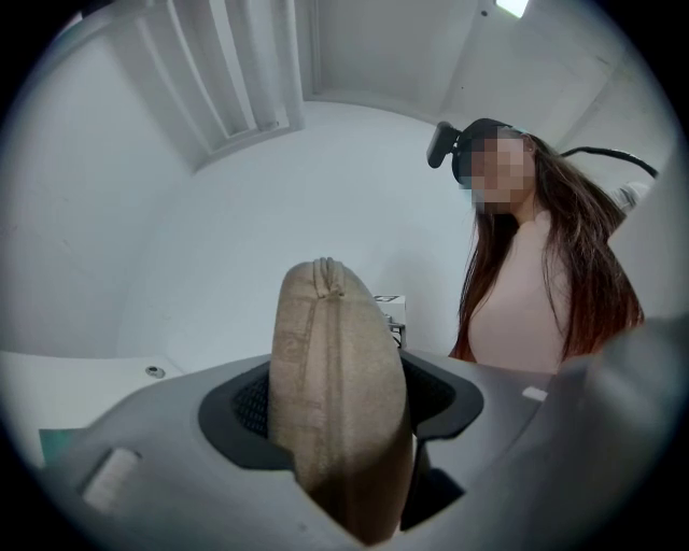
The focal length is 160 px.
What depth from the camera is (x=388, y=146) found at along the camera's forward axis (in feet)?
2.379

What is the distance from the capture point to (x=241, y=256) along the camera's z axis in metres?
0.500

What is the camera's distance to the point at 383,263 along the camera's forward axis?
1.682ft

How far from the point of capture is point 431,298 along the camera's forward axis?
0.489 m

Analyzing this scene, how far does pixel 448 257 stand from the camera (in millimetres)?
535

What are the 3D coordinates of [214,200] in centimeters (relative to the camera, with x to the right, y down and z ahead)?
(-58.4, -32.5, 58.5)

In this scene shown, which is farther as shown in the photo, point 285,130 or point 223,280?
point 285,130

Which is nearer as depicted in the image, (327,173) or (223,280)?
(223,280)

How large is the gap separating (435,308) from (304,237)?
1.619ft

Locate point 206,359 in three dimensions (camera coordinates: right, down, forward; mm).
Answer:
(-423, 269, 374)

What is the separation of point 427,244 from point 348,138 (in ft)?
2.348

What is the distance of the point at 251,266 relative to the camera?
49.0cm

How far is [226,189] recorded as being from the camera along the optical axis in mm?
603

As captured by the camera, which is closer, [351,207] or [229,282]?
[229,282]

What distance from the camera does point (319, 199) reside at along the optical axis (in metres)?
0.586

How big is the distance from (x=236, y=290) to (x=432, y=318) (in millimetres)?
627

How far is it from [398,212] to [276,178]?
540 millimetres

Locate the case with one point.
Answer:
(333,409)
